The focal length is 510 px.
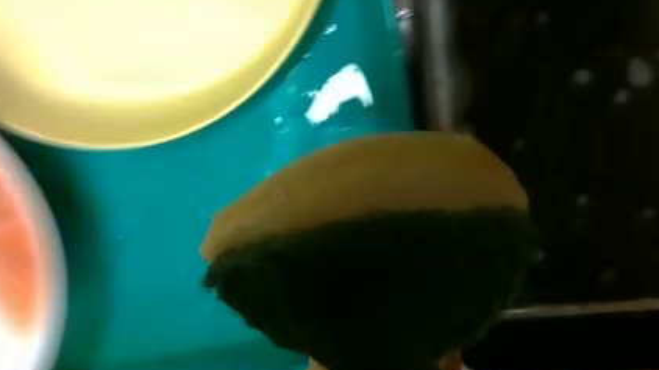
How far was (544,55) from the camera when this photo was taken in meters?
0.18

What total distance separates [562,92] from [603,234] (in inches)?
2.39

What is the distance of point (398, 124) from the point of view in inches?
7.67

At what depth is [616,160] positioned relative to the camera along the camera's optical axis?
186 mm

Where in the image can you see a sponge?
(375, 208)

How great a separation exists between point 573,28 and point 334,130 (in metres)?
0.10

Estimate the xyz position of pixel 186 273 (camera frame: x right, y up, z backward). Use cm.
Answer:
(-6.3, -4.0, -23.3)

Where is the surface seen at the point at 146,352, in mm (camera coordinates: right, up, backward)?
(-86, -79, -247)

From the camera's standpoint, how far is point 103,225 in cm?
23.4

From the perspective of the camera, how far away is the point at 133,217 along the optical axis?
0.756 feet

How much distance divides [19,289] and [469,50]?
8.40 inches

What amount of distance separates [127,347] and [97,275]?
0.04 meters

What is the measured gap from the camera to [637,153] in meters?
0.18

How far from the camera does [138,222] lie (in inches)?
9.09

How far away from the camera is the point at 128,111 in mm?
211
